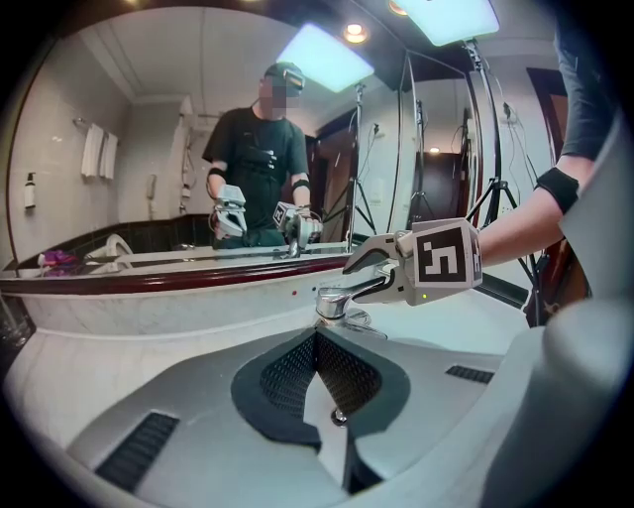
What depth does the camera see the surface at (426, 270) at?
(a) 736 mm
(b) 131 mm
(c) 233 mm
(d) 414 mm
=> b
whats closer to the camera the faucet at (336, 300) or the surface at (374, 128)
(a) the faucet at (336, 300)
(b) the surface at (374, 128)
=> a
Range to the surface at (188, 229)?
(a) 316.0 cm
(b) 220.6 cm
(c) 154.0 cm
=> c
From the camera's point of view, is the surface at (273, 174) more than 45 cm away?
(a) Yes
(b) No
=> a
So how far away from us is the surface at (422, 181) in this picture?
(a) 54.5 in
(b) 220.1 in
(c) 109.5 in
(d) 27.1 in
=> d
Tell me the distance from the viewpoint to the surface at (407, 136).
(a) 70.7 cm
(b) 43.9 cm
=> a
